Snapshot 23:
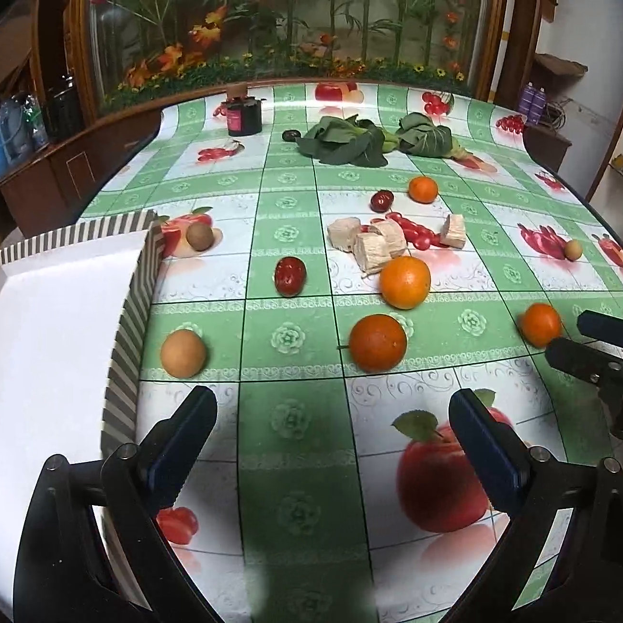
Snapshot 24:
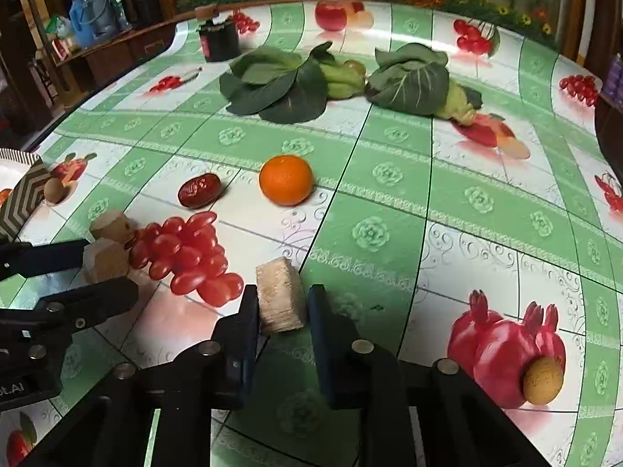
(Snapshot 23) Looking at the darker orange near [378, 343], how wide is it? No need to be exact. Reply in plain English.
The darker orange near [378, 343] is approximately 3 cm in width.
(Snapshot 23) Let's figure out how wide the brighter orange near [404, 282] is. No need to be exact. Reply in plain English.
Side to side, the width of the brighter orange near [404, 282] is about 3 cm.
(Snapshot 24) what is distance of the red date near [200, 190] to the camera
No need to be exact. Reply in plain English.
The picture puts the red date near [200, 190] at a depth of 16 cm.
